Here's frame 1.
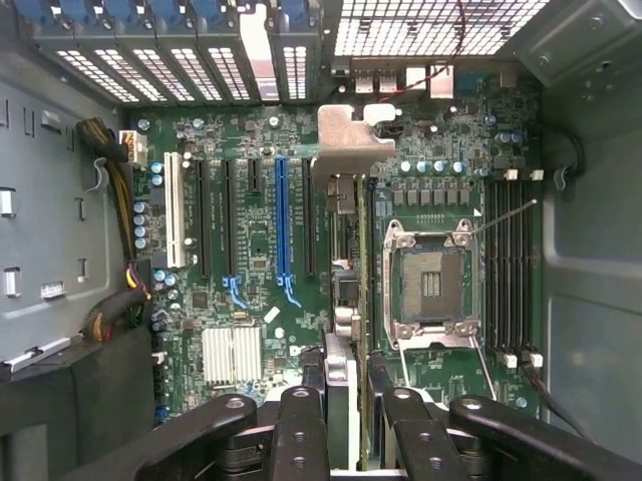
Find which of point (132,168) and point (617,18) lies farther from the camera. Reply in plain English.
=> The more distant is point (132,168).
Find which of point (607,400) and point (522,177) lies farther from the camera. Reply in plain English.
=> Point (522,177) is the more distant one.
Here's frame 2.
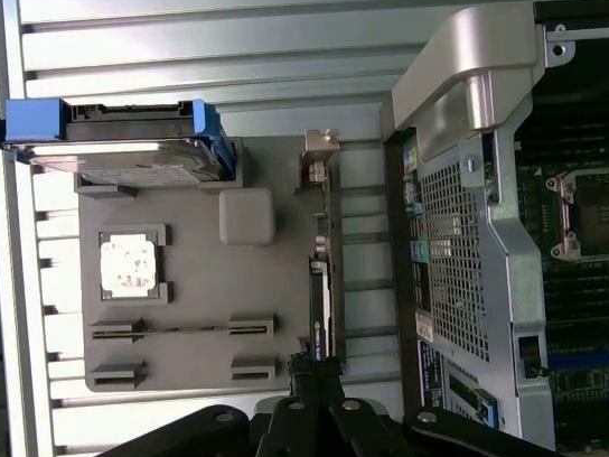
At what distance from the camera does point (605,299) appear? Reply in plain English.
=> About 360 millimetres.
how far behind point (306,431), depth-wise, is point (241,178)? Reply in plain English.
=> 243 millimetres farther.
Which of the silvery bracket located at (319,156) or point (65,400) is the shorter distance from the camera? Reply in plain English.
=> The silvery bracket located at (319,156), I think.
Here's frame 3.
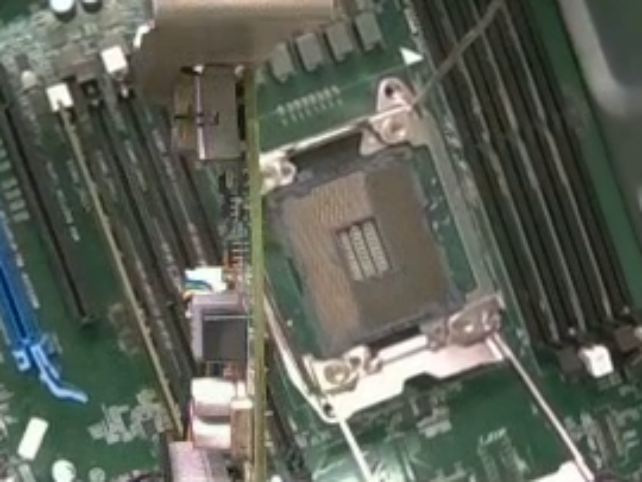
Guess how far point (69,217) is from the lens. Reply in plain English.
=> The camera is 302 millimetres from point (69,217).
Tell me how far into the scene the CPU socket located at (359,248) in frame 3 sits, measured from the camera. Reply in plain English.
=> I'd estimate 322 millimetres.
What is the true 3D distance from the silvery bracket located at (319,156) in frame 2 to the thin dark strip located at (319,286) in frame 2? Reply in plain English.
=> It comes to 85 millimetres.
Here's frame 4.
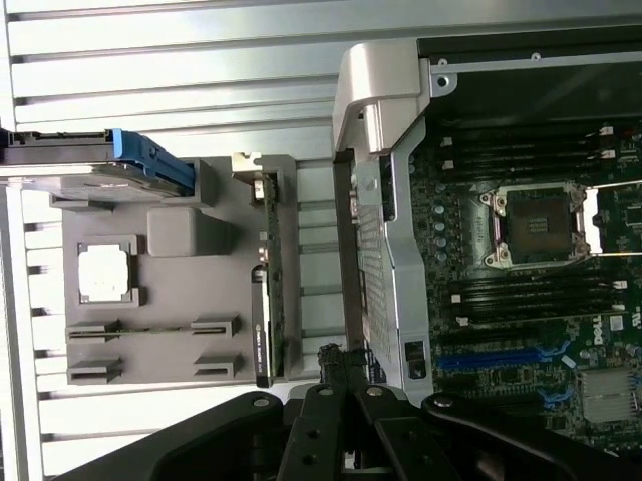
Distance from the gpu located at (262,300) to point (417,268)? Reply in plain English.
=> Approximately 130 millimetres.
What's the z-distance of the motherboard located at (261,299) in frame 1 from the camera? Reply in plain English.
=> It's roughly 309 millimetres from the lens.
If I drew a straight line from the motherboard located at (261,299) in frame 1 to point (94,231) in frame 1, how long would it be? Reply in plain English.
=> Around 126 millimetres, point to point.
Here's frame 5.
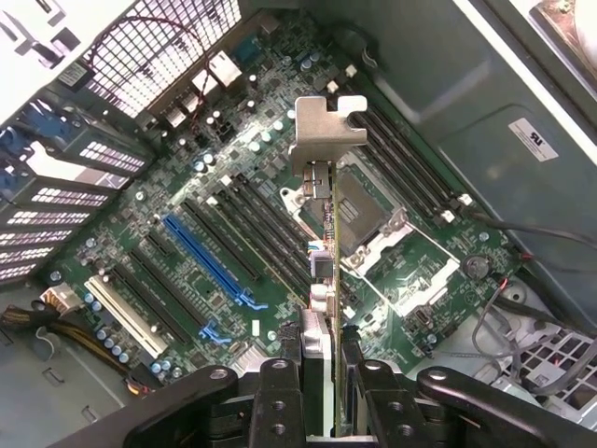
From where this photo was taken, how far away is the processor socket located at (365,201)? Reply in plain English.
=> 316 millimetres, roughly.
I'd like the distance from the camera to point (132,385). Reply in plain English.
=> 285 millimetres.
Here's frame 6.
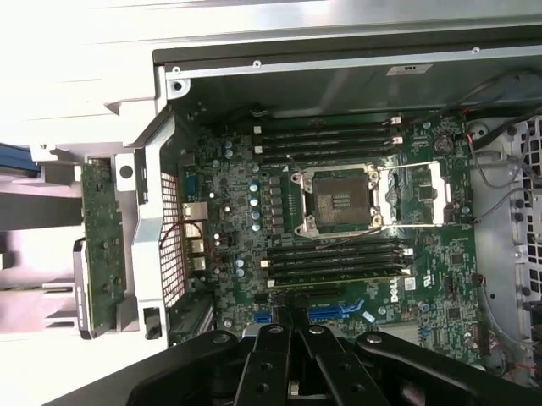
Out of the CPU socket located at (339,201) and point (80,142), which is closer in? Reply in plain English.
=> Point (80,142) sits closer.
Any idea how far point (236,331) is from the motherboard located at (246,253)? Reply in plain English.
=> ~84 millimetres
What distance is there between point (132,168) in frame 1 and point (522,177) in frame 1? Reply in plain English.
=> Estimated: 298 millimetres.
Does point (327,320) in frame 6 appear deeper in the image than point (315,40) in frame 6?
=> Yes.
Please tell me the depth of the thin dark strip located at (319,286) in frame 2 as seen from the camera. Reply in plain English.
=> Estimated at 292 millimetres.
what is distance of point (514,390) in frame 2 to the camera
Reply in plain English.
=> About 209 millimetres.
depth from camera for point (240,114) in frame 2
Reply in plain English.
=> It's 376 millimetres away.
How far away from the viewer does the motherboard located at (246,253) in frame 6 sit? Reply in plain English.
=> The camera is 352 millimetres from the motherboard located at (246,253) in frame 6.
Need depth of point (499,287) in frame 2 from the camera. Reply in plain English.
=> That's 217 millimetres.
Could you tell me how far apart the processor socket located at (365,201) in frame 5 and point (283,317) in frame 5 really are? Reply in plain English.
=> It's about 123 millimetres.
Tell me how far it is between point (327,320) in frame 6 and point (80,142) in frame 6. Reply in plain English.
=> Somewhere around 286 millimetres.
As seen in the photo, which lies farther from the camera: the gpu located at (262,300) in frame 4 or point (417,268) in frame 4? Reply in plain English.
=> The gpu located at (262,300) in frame 4 is deeper.
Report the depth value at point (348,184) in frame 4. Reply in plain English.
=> It's about 354 millimetres away.
